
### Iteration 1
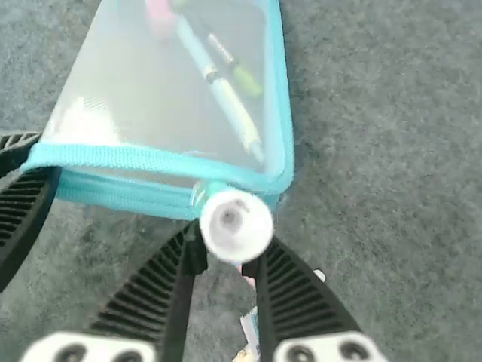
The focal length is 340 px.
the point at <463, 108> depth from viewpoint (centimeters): 28.9

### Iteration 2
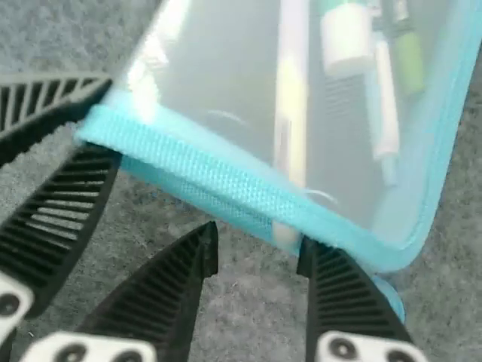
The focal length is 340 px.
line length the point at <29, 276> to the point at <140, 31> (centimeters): 14.6
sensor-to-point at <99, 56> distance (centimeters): 19.0
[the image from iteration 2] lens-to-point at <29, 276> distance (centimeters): 8.8
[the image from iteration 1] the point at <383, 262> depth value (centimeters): 25.9
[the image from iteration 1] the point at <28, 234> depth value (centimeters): 14.0
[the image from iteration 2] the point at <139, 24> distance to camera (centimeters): 18.7
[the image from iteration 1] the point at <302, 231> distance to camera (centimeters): 25.8
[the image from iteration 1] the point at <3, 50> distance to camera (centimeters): 26.0
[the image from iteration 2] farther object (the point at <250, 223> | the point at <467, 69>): point at <467, 69>
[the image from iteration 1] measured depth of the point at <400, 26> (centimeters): 29.8
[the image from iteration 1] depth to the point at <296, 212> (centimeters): 26.0
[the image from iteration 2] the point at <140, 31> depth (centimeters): 18.7
